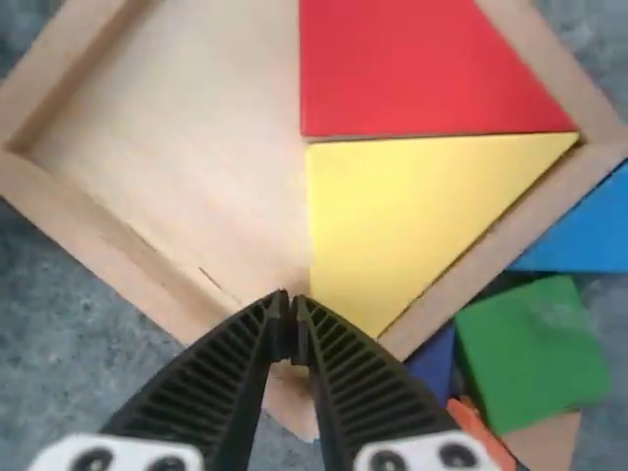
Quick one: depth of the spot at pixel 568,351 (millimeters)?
126

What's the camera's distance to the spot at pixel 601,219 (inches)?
4.7

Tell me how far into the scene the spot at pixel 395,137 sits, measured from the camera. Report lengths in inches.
4.6

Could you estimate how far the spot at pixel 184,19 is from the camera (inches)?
4.4

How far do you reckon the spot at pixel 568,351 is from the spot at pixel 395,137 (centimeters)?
7.8

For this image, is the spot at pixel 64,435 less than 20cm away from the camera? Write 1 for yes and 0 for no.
1

